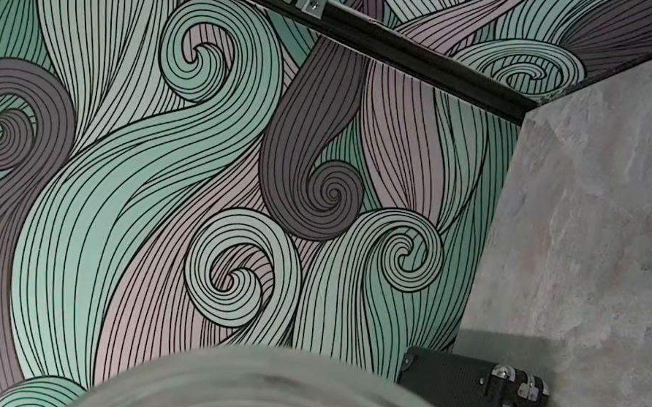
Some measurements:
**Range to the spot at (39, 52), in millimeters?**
Approximately 646 millimeters

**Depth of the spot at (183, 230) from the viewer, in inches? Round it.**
Approximately 27 inches

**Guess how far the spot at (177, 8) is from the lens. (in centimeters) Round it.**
Approximately 72 centimeters

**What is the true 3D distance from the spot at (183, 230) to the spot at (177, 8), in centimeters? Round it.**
Approximately 30 centimeters

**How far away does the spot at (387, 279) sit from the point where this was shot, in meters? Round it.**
Approximately 0.79 meters

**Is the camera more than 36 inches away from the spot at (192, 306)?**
No

